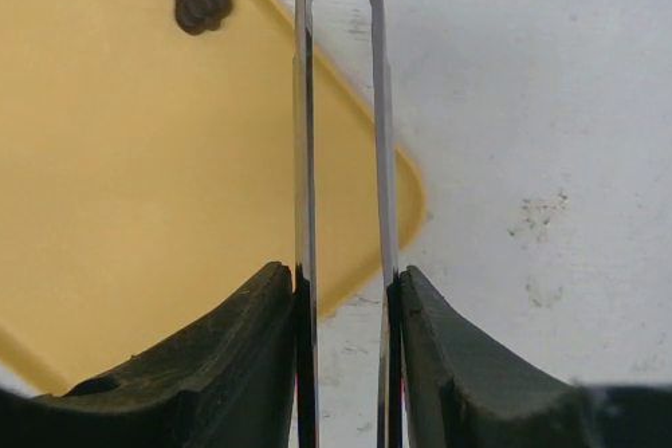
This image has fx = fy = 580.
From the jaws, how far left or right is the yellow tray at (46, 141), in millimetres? 149mm to the left
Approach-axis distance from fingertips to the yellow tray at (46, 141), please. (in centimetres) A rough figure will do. 12cm
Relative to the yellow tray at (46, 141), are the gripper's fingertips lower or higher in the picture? lower
